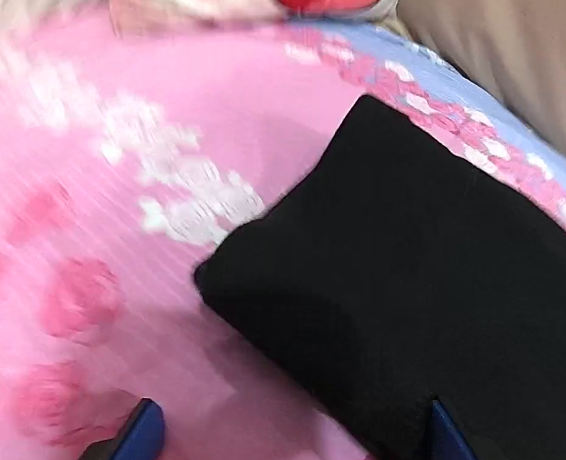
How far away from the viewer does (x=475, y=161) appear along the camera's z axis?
0.300 metres

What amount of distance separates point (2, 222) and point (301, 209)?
144 mm

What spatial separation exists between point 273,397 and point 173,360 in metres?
0.038

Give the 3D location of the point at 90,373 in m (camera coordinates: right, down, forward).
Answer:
(-0.068, 0.047, 0.113)

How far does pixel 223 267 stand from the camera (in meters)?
0.140

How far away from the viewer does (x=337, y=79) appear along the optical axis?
330 millimetres

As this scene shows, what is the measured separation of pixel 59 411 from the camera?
0.100m

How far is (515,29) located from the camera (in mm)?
352

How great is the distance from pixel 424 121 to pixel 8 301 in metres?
0.336

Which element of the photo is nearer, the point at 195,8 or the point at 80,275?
the point at 80,275

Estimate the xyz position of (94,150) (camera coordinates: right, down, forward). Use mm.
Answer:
(-105, -49, 192)

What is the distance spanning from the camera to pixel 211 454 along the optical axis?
0.105 meters

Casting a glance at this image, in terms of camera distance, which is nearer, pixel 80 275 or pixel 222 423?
pixel 222 423

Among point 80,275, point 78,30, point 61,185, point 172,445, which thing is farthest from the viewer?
point 78,30

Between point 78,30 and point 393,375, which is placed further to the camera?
point 78,30

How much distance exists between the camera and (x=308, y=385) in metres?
0.124

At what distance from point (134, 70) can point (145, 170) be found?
0.133 meters

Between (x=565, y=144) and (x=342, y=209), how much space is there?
43.0 centimetres

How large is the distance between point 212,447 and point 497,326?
13.1 centimetres

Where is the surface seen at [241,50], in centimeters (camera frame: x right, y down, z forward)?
(-3.9, -17.3, 33.0)

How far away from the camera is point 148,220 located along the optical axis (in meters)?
0.166

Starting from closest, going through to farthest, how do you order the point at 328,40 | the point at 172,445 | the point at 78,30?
the point at 172,445, the point at 78,30, the point at 328,40

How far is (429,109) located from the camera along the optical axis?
347 mm
